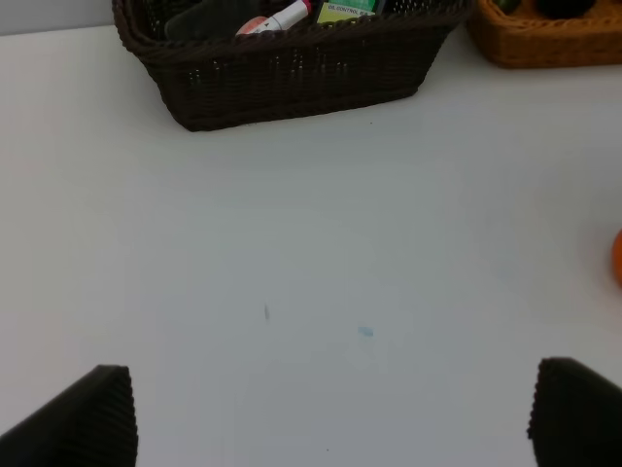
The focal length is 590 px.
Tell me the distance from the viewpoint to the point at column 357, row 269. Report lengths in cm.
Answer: roughly 45.5 cm
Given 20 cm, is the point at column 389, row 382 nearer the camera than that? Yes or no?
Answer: no
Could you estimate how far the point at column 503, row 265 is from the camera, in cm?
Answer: roughly 46.7 cm
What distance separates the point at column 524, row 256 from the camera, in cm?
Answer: roughly 47.4 cm
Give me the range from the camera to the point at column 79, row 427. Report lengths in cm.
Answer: roughly 9.3 cm
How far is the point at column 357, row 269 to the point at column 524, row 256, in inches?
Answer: roughly 5.4 in
